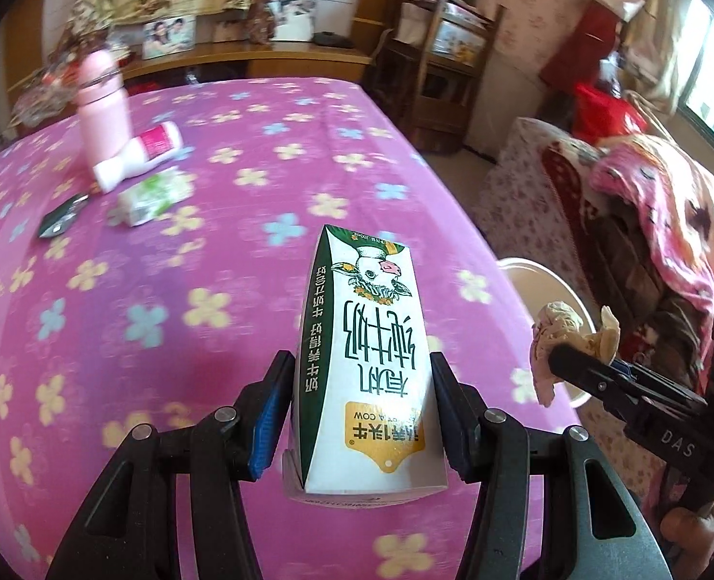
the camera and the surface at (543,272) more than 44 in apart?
no

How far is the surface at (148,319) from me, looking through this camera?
Maybe 0.184 m.

